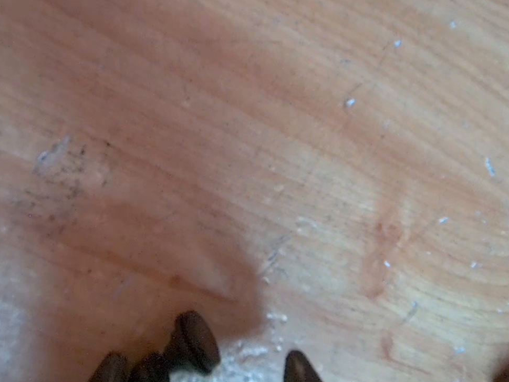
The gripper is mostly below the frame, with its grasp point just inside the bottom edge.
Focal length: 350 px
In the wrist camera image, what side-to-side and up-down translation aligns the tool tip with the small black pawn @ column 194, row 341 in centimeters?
Left: 0.2 centimetres, up: 0.7 centimetres
